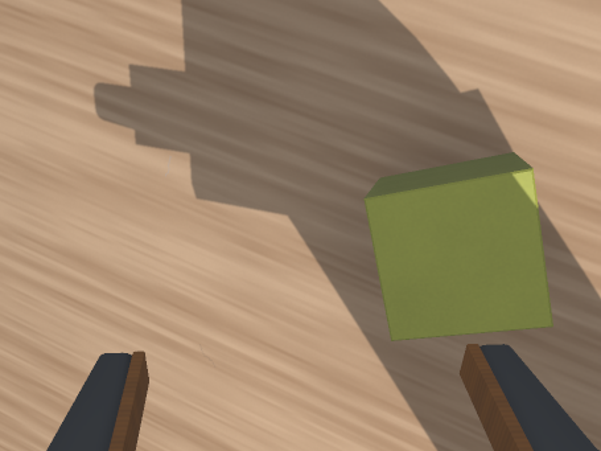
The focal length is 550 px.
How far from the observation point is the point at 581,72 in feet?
0.50

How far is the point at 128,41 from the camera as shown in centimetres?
18.2

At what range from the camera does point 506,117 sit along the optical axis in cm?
16.0

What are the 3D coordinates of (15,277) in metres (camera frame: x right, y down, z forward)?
(-0.116, 0.021, 0.215)

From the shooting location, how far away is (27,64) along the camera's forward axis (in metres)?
0.19

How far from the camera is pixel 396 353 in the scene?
0.601 ft

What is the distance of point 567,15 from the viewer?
0.15 meters

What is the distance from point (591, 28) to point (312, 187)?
0.09 m

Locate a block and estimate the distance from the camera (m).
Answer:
(460, 249), 0.133 m

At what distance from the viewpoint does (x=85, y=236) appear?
20.3cm

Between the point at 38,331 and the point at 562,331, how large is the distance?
193 millimetres

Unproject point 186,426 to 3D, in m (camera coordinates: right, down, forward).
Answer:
(-0.045, 0.079, 0.211)

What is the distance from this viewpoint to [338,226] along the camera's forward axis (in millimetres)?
178
